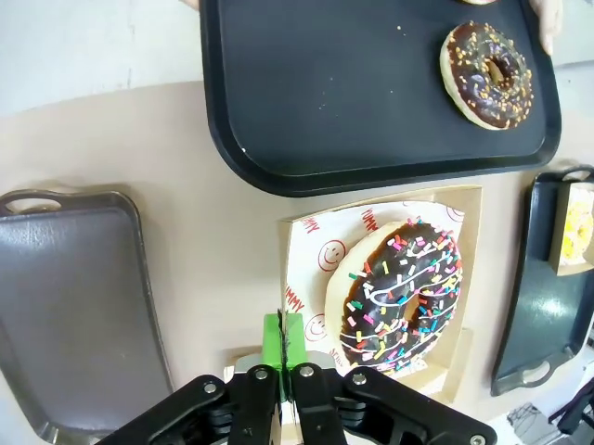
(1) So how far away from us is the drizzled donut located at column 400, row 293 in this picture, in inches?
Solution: The drizzled donut located at column 400, row 293 appears at a camera distance of 5.7 in.
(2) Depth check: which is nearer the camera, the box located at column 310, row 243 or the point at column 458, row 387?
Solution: Out of the box located at column 310, row 243 and the point at column 458, row 387, closest to the camera is the box located at column 310, row 243.
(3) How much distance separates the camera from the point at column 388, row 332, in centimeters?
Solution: The point at column 388, row 332 is at a depth of 14.9 cm.
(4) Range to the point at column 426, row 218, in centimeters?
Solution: From where the picture was taken, the point at column 426, row 218 is about 15.9 cm away.
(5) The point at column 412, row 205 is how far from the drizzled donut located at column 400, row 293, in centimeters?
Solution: The drizzled donut located at column 400, row 293 and the point at column 412, row 205 are 4.2 cm apart.
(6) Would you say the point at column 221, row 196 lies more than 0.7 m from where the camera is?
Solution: No.
